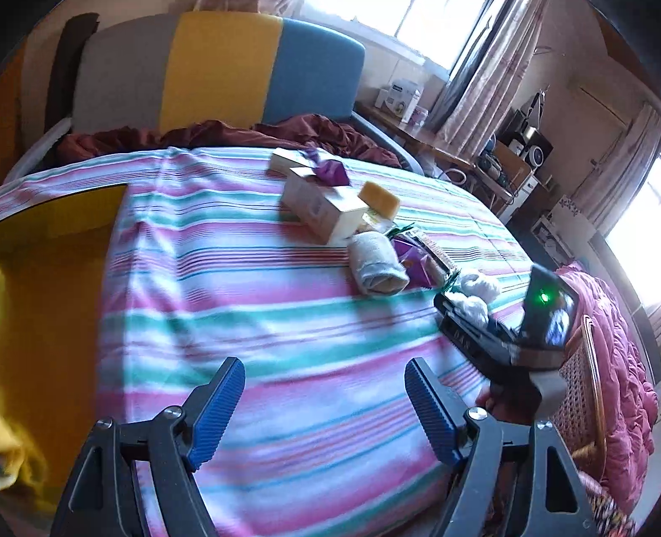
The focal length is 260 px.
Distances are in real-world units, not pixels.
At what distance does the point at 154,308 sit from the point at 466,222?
0.619 m

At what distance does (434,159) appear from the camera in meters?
1.102

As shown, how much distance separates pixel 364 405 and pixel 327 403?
0.099ft

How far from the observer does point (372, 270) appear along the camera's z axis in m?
0.242

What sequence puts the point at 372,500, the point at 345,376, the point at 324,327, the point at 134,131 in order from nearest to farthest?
the point at 372,500
the point at 345,376
the point at 324,327
the point at 134,131

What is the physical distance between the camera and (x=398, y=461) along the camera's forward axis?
15.4 centimetres

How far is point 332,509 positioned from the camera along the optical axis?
0.382 ft

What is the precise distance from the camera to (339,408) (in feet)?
0.561

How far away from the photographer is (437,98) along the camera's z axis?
1358 millimetres

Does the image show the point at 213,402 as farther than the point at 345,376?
No

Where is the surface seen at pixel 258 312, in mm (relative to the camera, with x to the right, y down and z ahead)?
(-59, 36, 206)

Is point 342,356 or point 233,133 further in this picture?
point 233,133

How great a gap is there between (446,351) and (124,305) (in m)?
0.314

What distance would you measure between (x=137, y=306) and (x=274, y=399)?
13.5 cm

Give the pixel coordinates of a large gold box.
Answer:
(48, 290)

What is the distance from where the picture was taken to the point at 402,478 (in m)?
0.144

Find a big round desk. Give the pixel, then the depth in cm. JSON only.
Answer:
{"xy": [288, 315], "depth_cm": 21.5}

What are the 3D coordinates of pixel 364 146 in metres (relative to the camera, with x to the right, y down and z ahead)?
(0.107, -0.382, 0.737)

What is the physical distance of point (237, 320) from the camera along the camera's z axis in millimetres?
194
